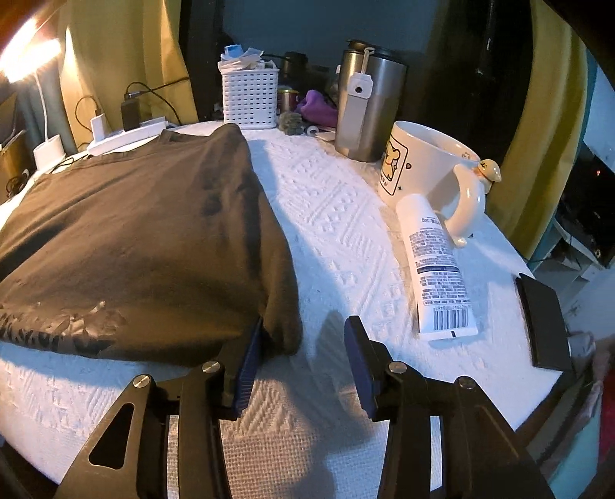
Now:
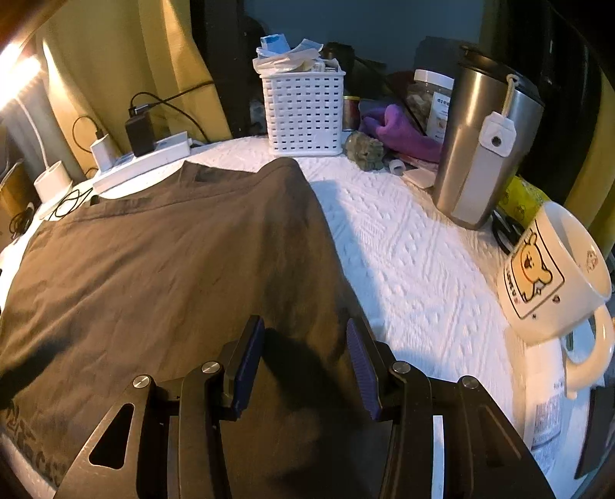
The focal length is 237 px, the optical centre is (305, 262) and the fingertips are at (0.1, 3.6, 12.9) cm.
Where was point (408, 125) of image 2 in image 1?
[322, 102]
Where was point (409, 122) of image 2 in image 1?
[324, 101]
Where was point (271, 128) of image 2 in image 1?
[225, 109]
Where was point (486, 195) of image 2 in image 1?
[357, 127]
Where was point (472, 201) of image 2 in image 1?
[350, 133]
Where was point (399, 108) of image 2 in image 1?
[317, 92]
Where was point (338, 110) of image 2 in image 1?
[273, 96]
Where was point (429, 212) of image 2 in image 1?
[328, 152]
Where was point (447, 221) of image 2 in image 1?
[342, 157]
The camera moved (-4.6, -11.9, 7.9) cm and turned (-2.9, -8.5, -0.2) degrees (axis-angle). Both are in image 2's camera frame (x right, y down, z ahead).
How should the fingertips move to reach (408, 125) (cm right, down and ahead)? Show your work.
Same point in image 1: (322, 102)
Lens distortion: too large to triangulate
Depth by eye ~ 22.8 cm
Right of the camera ~ 12.2 cm
Down from the camera ~ -16.4 cm
From the fingertips = (right, down, depth) - fingertips = (12.2, -16.4, 22.8) - (0.1, 3.6, 12.9) = (12.1, -20.0, 9.9) cm
Between the fingers? no
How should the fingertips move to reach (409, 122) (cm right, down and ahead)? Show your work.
Same point in image 1: (324, 101)
Lens distortion: too large to triangulate
Depth by eye ~ 23.1 cm
Right of the camera ~ 12.6 cm
Down from the camera ~ -17.1 cm
From the fingertips = (right, down, depth) - fingertips = (12.6, -17.1, 23.1) - (0.1, 3.6, 12.9) = (12.5, -20.7, 10.2) cm
Between the fingers? no
